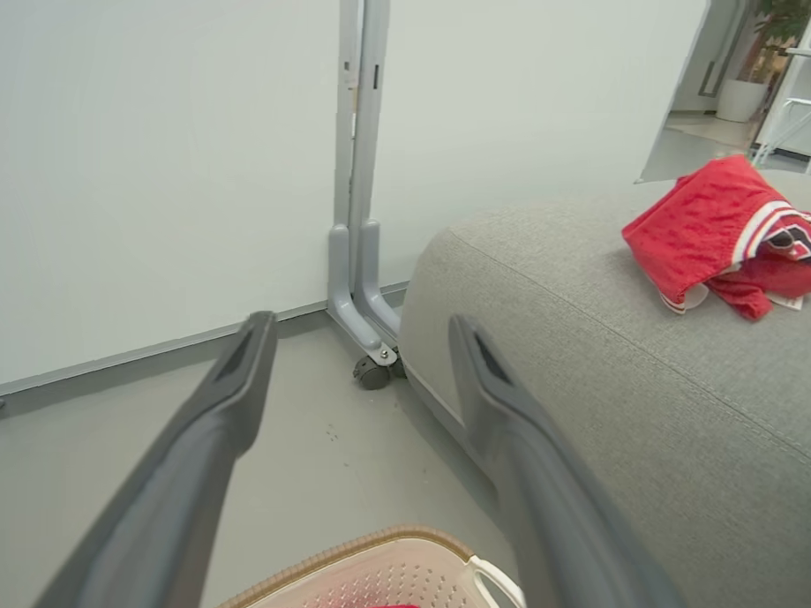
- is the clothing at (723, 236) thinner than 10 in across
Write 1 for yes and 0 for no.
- 1
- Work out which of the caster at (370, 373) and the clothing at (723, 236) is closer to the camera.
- the clothing
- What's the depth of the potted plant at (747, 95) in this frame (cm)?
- 397.7 cm
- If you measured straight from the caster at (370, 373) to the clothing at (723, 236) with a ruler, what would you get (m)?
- 0.523 m
